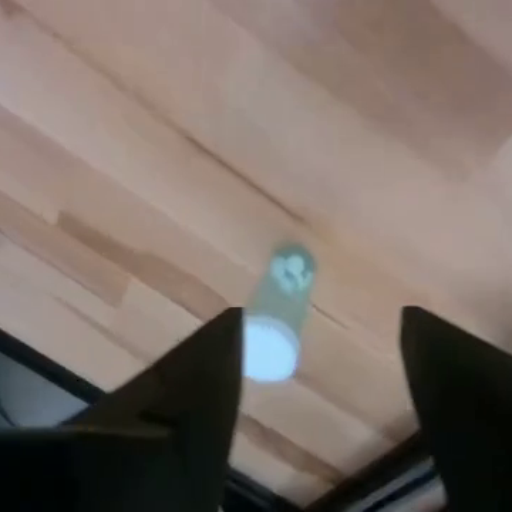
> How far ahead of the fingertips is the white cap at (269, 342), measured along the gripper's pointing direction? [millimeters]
about 52mm
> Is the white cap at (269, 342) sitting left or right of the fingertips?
left
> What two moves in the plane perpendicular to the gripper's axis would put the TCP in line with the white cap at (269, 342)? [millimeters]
left: 18mm and down: 34mm
